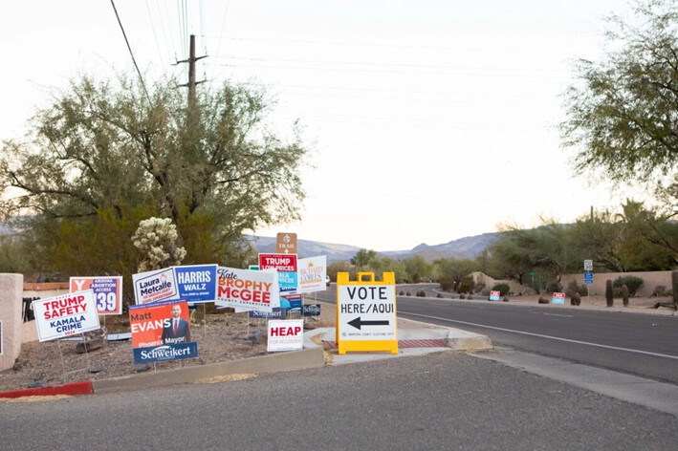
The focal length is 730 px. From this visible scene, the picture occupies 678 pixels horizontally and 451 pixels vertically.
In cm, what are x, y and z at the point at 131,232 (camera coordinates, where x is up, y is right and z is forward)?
(-23, -659, 2327)

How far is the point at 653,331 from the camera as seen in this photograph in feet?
65.3

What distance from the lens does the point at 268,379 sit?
11.2 metres

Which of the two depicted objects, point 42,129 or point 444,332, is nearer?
point 444,332

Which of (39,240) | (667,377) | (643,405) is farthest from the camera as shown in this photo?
(39,240)

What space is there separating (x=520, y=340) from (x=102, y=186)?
16.5m

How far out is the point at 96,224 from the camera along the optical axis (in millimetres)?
25609

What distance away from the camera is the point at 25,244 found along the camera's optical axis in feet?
100

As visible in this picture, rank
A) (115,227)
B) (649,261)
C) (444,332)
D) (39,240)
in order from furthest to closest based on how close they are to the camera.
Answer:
1. (649,261)
2. (39,240)
3. (115,227)
4. (444,332)

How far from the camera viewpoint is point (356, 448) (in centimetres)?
651

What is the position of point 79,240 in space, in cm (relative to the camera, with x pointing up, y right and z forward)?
(-47, -821, 2322)

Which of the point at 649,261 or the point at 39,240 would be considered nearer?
the point at 39,240

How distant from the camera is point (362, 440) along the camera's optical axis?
677cm

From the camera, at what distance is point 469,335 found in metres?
15.1

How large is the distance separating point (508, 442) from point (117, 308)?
12.9m

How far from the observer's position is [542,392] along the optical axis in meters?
8.97

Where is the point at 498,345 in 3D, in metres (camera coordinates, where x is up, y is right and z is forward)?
(-2.61, 3.47, 15.92)

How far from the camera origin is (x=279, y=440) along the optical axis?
692 centimetres

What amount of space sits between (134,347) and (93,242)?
11626 millimetres

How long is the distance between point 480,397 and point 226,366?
479cm

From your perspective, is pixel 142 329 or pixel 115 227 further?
pixel 115 227

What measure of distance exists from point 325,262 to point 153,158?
424 inches

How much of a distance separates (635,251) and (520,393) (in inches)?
1749
